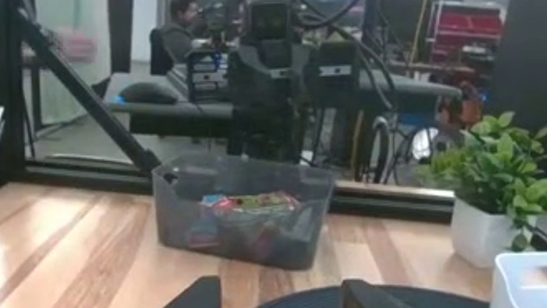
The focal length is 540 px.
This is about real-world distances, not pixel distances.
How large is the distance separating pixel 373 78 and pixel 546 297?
32.8cm

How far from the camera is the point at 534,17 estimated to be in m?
4.146

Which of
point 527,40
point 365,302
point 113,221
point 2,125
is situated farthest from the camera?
point 527,40

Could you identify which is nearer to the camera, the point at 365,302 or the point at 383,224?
the point at 365,302

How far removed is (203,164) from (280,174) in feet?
0.326

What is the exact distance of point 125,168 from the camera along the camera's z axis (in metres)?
0.793

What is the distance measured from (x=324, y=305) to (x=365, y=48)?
0.322 meters

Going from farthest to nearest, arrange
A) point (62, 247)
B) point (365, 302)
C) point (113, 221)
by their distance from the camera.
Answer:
point (113, 221) > point (62, 247) > point (365, 302)

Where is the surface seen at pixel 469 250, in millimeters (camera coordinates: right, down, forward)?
(230, 115, 644)

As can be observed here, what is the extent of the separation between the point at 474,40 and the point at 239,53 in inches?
166.68

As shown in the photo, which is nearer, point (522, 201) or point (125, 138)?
point (522, 201)

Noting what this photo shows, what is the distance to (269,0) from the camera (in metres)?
0.593

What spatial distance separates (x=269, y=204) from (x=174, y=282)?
162 mm

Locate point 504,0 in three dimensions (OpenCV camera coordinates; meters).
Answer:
(1.741, -1.150, 4.340)

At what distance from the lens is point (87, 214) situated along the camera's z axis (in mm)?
663

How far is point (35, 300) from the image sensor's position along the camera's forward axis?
17.67 inches

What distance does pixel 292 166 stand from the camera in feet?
2.208

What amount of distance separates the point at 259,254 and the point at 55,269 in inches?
8.23

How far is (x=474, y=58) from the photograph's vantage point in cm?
443.3

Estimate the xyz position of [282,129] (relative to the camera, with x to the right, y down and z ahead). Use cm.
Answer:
(1.0, -3.0, 72.2)

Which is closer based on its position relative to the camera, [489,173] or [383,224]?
[489,173]

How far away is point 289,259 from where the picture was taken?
566 millimetres

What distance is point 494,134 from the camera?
0.630 metres
